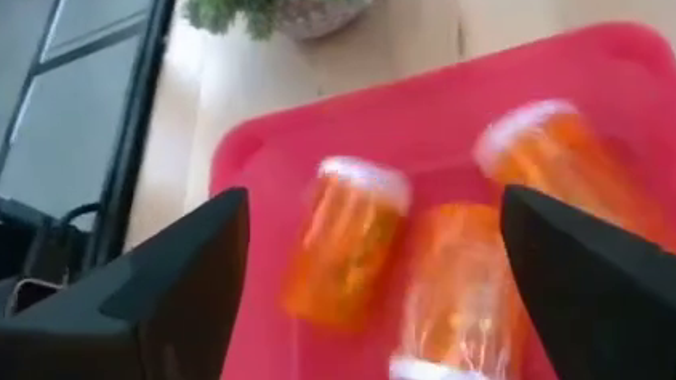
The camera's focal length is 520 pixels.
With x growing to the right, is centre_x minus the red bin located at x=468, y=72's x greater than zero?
no
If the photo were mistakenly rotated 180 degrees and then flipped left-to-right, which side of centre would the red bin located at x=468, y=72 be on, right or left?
right
